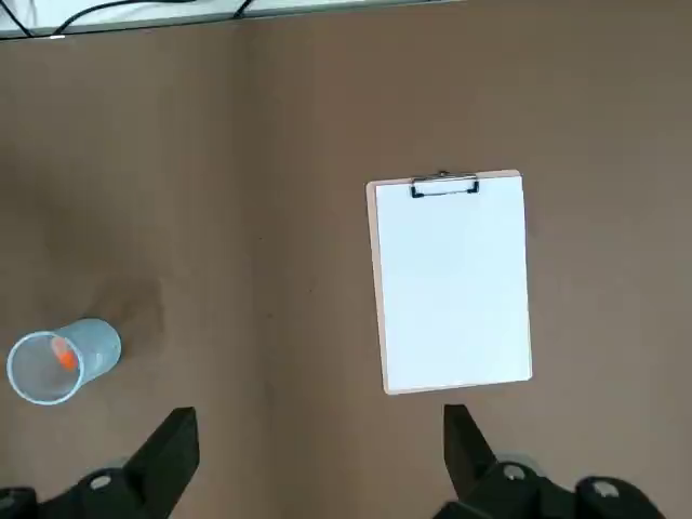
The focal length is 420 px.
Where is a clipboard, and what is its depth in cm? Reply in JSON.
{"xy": [448, 231], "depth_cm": 59.6}
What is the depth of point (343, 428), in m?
0.611
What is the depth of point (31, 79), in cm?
57.1
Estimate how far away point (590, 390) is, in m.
0.618
